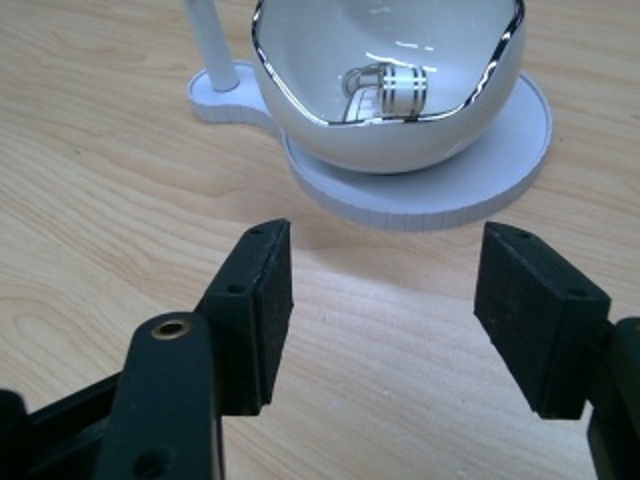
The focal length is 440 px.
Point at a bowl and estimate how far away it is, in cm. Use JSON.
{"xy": [387, 75], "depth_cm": 18.0}
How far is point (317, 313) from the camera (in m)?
0.22
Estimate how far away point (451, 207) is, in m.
0.23
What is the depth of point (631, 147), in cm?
26.2
